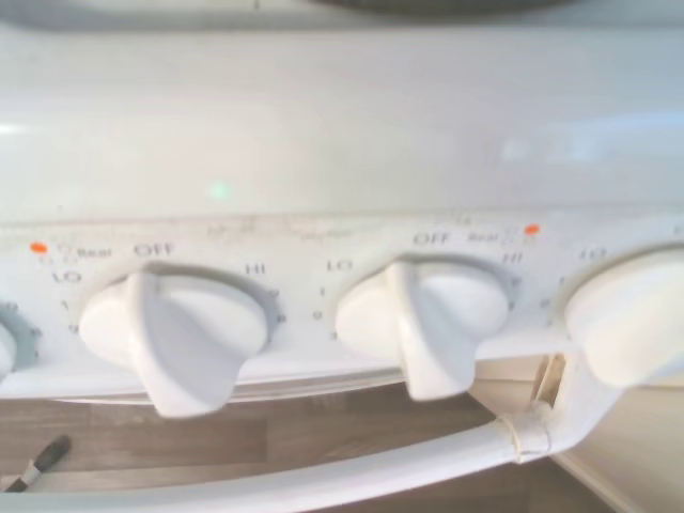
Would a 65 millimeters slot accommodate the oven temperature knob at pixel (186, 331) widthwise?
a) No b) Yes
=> b
